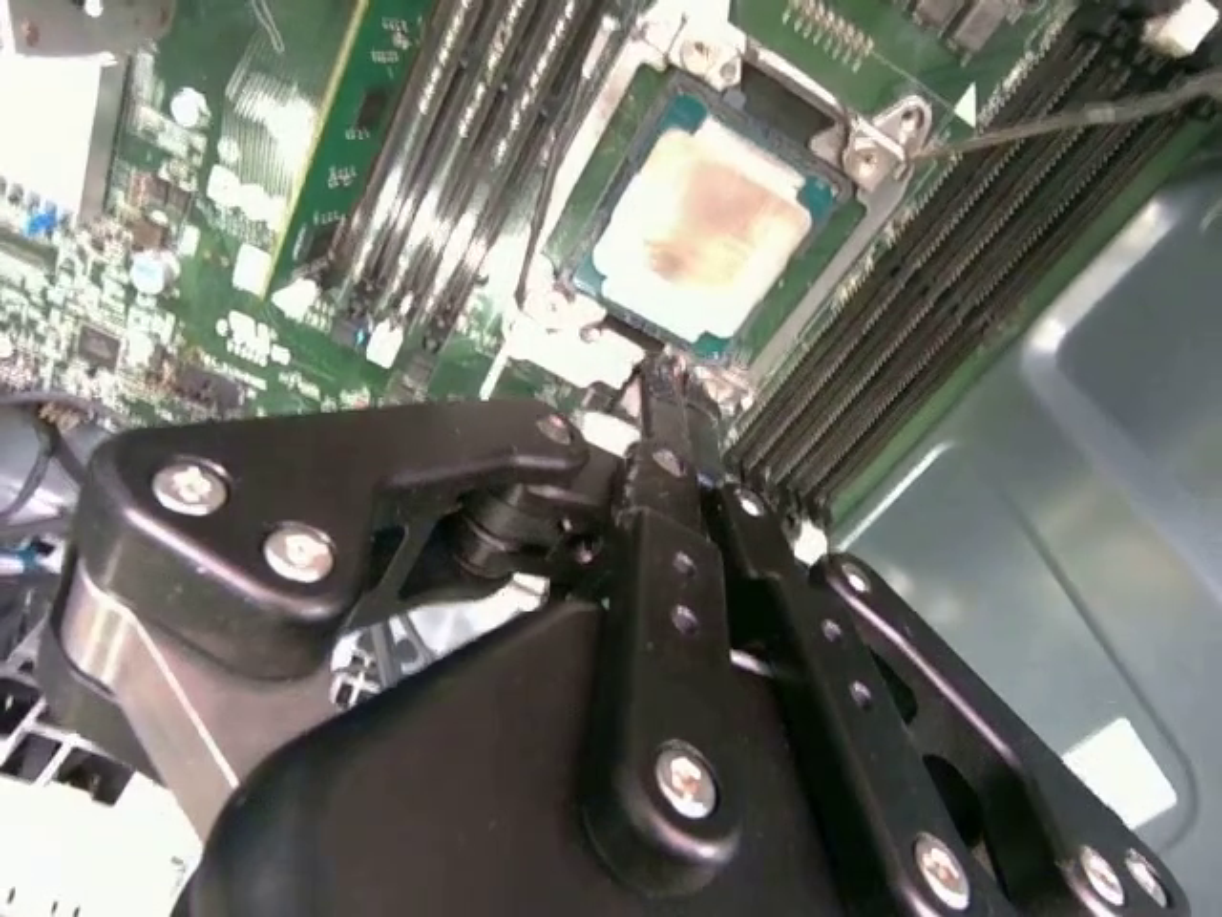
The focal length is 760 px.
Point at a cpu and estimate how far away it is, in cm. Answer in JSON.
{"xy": [711, 213], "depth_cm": 18.1}
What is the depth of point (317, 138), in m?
0.149
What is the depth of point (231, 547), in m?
0.066
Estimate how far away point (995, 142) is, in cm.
17.0
